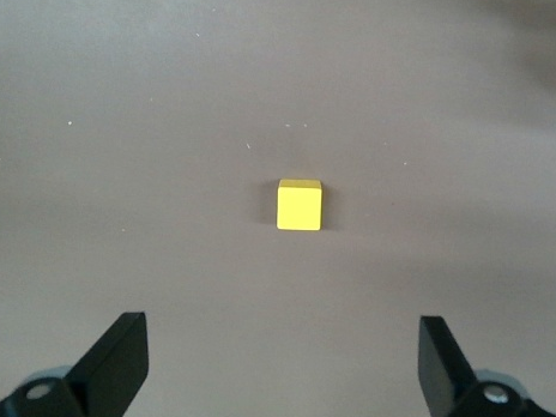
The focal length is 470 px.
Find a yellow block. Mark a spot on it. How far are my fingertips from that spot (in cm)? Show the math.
Where the fingertips would meet: at (287, 327), depth ≈ 16.4 cm
Yellow block: at (300, 195), depth ≈ 52.8 cm
Forward = object depth − fingertip depth = 52.8 − 16.4 = 36.4 cm
Right of the fingertips ≈ -1.0 cm
Down from the fingertips ≈ -1.8 cm
Straight-line distance = √(forward² + right² + down²) = √(36.4² + (-1.0)² + (-1.8)²) = 36.5 cm
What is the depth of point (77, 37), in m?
0.550
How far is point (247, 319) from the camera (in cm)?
60.6
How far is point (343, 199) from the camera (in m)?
0.580
